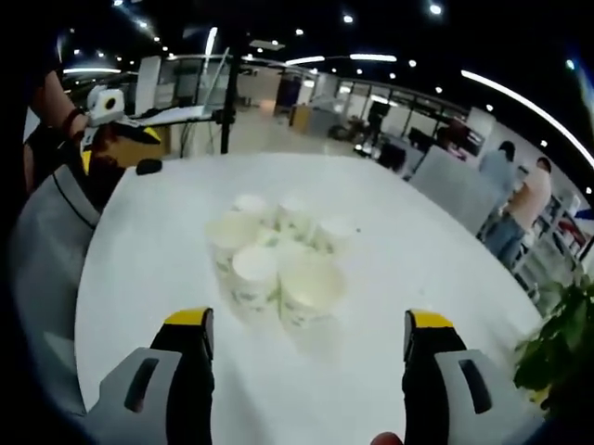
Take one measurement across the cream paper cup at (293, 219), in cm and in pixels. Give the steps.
Actual size ≈ 5.5 cm
Opposite edges: (276, 217), (310, 221)
Size in the image = √((310 - 276)² + (221 - 217)²) = 34 px
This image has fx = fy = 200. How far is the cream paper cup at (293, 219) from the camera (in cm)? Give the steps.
Depth = focal length × actual size / size in the image = 200 × 5.5 / 34 = 32.4 cm
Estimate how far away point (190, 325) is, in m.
0.078
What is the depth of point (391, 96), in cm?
412.4
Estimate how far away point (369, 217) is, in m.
0.527
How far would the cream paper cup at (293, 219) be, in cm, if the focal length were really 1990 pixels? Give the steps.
Depth = focal length × actual size / size in the image = 1990 × 5.5 / 34 = 321.9 cm
